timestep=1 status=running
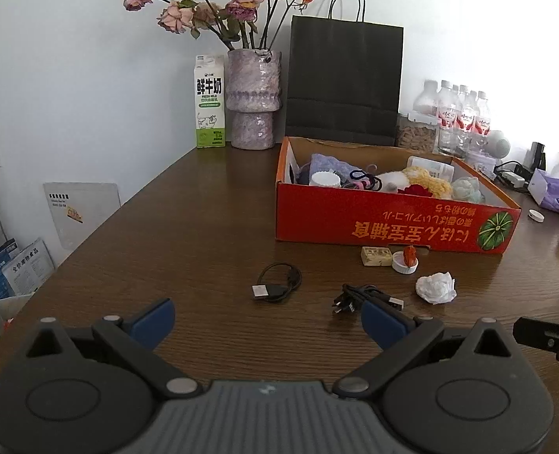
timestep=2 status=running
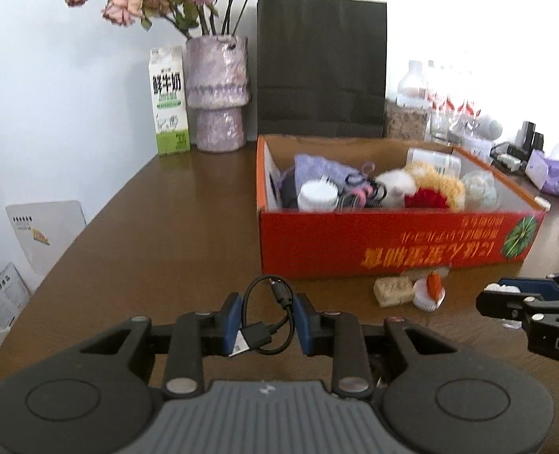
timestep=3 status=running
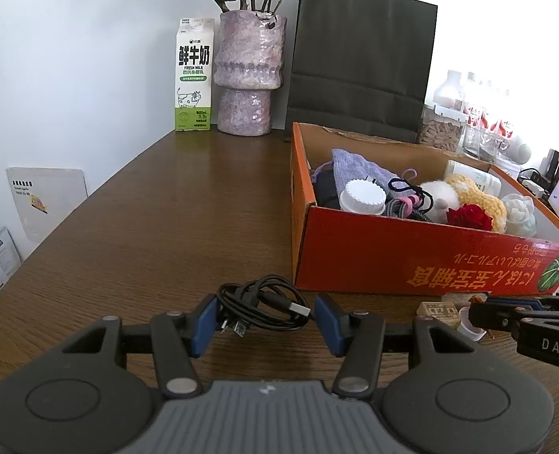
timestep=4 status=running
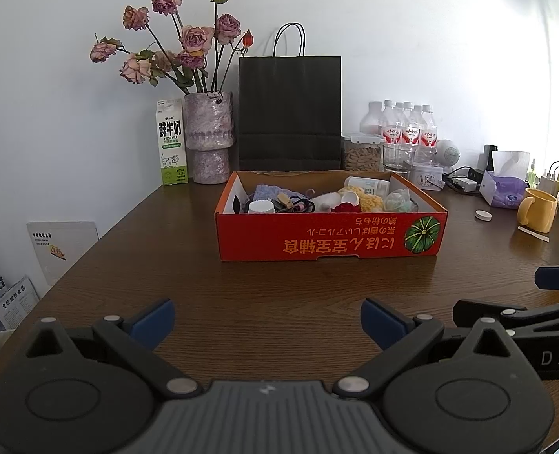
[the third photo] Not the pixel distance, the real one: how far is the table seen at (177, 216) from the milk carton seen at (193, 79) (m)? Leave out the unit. 0.348
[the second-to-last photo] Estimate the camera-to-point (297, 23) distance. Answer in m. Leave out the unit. 0.424
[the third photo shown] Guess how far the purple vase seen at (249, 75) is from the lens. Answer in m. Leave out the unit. 0.463
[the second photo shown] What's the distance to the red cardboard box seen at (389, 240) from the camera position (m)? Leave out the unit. 0.235
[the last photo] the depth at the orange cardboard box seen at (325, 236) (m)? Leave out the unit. 0.380
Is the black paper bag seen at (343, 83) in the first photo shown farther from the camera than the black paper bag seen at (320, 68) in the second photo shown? Yes
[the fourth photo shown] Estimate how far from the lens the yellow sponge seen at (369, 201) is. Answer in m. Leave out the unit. 0.458
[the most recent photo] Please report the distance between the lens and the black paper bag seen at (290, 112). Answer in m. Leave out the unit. 0.676
